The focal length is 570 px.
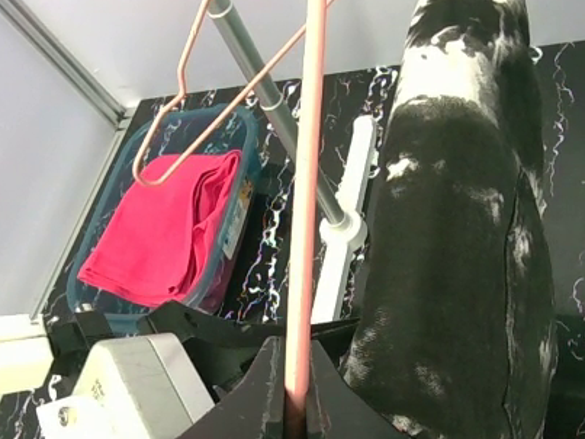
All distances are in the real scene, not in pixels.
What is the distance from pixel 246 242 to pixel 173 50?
39.7 cm

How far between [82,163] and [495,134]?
39.96 inches

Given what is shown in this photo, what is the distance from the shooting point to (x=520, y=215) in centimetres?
25.5

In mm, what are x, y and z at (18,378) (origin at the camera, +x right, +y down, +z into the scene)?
(-138, 80, 279)

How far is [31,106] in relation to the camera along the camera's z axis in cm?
103.6

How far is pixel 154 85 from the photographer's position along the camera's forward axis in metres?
1.11

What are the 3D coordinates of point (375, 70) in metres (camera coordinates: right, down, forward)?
(0.130, -0.232, 0.917)

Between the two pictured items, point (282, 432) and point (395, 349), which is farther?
point (395, 349)

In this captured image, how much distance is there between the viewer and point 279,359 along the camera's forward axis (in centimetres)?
11.9

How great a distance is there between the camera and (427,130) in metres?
0.24

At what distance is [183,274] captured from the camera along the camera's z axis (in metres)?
0.74

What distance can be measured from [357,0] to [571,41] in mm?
296

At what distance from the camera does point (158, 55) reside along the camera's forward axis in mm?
1035

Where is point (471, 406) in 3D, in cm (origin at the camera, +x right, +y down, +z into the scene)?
(6.1, 6.4, 18.9)

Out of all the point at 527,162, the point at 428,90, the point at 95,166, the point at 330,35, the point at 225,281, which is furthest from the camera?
the point at 95,166

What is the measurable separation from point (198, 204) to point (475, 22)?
1.866 ft

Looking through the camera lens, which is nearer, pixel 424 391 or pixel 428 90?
pixel 424 391

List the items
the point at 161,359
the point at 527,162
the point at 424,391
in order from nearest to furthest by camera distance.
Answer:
the point at 424,391
the point at 161,359
the point at 527,162

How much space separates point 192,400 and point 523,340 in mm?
138

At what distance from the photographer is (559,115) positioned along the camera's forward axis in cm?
73.0

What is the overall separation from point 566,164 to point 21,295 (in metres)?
0.90

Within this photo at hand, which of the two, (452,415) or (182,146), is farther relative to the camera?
(182,146)

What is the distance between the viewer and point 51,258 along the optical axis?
101.4cm
